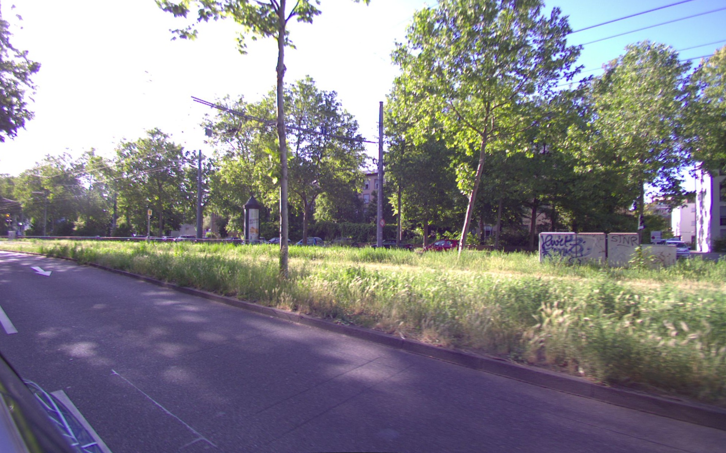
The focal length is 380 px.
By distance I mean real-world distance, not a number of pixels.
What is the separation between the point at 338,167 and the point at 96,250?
70.1ft

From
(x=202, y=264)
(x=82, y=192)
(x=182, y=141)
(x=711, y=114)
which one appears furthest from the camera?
(x=82, y=192)

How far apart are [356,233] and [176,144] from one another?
2830 centimetres

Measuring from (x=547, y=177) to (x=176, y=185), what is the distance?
50385mm

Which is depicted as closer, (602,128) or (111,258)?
(111,258)

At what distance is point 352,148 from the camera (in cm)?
3701

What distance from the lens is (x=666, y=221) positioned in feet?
70.4

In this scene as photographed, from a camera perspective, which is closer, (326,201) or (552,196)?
(552,196)

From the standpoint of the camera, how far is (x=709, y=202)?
48300 millimetres

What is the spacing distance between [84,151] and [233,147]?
49514 millimetres

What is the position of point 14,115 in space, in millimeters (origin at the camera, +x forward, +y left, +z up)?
(19165, 17439, 5412)

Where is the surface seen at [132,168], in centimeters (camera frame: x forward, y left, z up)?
(5455, 3245, 790)

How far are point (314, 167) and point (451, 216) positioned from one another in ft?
51.4

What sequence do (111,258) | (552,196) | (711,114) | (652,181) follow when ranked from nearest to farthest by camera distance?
(111,258) → (711,114) → (652,181) → (552,196)

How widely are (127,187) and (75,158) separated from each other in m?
20.8

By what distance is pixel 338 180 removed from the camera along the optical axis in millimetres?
35586

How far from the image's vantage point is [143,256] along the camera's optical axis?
11.9 meters

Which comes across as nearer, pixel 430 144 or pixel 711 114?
pixel 711 114

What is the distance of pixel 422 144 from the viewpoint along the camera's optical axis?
29.5 m

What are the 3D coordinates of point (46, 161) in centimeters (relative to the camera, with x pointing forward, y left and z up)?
(7194, 5927, 1175)

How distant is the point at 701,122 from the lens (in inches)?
700

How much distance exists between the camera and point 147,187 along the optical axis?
5383cm

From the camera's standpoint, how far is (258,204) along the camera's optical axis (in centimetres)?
3740
